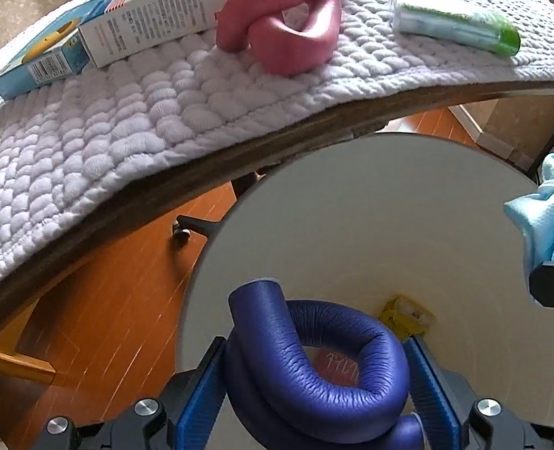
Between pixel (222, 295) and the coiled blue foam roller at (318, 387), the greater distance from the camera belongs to pixel (222, 295).
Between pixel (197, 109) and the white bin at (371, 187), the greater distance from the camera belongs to the white bin at (371, 187).
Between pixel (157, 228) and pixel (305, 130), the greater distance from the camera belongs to pixel (157, 228).
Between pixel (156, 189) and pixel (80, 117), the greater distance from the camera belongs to pixel (80, 117).
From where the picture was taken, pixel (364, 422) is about 7 centimeters away.
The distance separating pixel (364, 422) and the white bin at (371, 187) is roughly 15 centimeters.
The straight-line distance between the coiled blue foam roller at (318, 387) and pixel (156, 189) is 7 centimeters.
